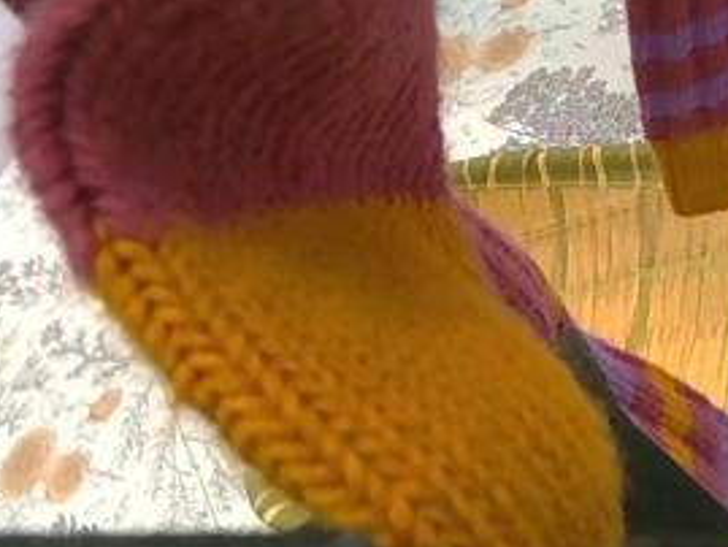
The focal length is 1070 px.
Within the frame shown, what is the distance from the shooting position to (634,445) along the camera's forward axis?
98 millimetres

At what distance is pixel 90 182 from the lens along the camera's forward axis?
0.07m

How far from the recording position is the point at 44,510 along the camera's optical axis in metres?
0.57

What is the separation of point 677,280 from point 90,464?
32.7cm

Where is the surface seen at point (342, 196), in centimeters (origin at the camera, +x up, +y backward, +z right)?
(0.6, -8.4, -0.1)

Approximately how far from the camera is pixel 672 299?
1.198 ft

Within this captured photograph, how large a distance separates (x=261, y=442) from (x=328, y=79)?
0.03 meters

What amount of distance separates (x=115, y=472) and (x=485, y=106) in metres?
0.25

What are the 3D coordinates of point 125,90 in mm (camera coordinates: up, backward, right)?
(12, -70, -15)

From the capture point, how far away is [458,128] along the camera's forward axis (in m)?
0.53

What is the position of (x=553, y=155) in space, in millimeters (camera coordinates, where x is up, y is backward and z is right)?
(47, -422, 77)

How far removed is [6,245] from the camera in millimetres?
755

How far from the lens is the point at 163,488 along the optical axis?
20.36 inches

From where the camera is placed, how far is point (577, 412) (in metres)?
0.08

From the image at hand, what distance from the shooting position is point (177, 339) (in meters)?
0.07

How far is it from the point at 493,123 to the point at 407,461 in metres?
0.46

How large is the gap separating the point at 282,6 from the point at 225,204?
0.048 feet
